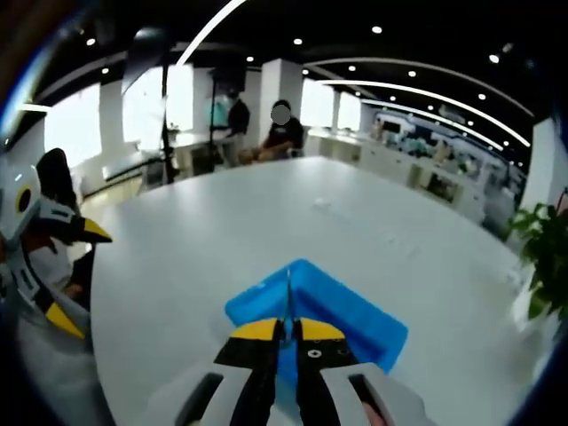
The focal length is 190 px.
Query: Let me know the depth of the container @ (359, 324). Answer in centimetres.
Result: That's 19.7 cm.
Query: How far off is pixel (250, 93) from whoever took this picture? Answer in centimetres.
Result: Estimated at 313.4 cm.
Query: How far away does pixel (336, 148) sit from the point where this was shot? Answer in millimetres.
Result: The camera is 2956 mm from pixel (336, 148).
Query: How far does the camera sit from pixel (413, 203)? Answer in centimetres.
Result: Estimated at 60.2 cm.
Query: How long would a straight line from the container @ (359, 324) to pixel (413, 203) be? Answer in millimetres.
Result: Looks like 604 mm.
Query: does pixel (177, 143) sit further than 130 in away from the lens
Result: no
